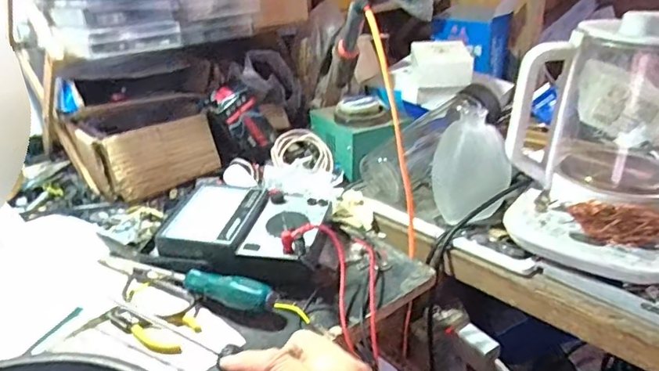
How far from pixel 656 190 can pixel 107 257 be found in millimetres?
582

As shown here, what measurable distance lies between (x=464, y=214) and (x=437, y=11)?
602mm

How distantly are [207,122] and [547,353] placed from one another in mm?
610

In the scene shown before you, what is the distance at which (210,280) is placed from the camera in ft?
1.677

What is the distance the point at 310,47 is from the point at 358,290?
17.74 inches

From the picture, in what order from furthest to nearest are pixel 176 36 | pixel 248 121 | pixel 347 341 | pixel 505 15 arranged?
pixel 505 15 > pixel 248 121 > pixel 176 36 > pixel 347 341

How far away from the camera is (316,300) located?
0.526 metres

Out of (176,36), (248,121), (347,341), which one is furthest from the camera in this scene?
(248,121)

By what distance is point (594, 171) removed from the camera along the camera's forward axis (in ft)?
1.866

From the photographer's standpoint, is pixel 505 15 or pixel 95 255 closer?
pixel 95 255

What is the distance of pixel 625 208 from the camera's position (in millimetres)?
506

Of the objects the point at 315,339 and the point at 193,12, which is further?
the point at 193,12

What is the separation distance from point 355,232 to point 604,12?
123.1cm

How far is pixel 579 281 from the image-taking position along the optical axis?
50.6 centimetres

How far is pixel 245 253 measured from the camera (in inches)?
20.65

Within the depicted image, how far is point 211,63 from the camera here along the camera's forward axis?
0.808m

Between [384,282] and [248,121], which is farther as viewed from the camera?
[248,121]

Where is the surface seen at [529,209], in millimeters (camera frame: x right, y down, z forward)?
(213, 25, 570)

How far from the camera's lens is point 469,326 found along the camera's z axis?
0.635 meters

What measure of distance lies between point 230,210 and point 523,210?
1.025 feet

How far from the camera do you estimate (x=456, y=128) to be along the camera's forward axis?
599mm

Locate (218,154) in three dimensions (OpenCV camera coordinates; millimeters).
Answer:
(-151, -42, 730)

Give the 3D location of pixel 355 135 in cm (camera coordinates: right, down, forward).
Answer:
(3.4, -6.5, 69.8)
